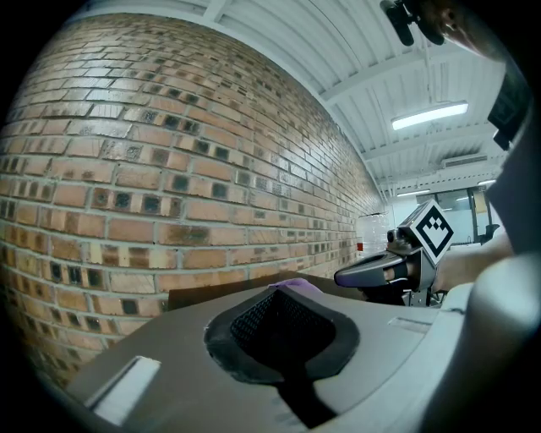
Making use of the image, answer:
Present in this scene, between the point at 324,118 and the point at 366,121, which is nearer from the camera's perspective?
the point at 324,118

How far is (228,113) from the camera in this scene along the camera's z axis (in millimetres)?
374

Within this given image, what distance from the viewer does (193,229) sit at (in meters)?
0.29

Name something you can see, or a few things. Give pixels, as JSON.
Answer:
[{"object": "cloth", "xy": [295, 285]}]

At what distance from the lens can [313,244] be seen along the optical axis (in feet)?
1.99

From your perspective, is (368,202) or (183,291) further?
(368,202)

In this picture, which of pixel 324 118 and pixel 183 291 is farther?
pixel 324 118

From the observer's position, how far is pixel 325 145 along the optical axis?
0.87 m

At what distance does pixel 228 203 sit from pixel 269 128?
1.298 feet

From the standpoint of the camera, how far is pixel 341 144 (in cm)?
115.8

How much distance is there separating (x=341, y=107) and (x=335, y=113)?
0.13m

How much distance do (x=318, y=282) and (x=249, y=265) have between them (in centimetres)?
21.1

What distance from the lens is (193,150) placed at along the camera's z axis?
29.7 cm

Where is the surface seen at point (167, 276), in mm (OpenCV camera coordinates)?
(-253, 142, 233)

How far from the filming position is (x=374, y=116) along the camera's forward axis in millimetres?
1379

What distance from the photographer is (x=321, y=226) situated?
26.68 inches

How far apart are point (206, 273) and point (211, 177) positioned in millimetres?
264

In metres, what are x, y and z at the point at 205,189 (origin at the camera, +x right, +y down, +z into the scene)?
(-0.187, -0.077, 0.318)
